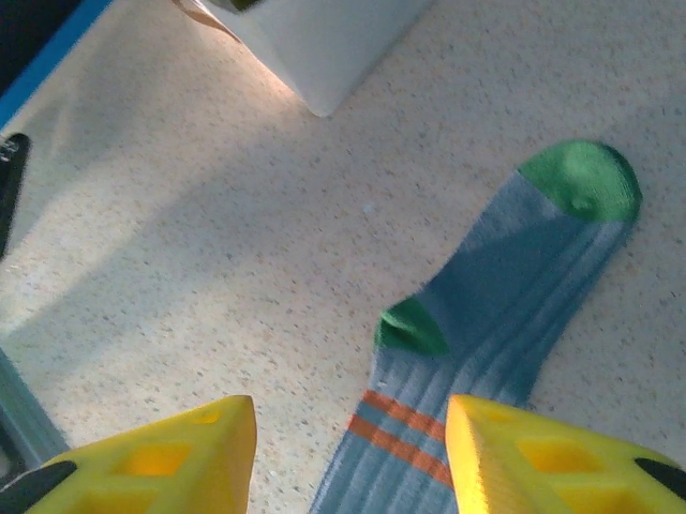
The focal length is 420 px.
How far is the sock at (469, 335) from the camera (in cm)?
23.7
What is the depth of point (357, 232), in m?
0.31
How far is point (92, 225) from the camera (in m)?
0.40
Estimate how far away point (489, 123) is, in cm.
30.6
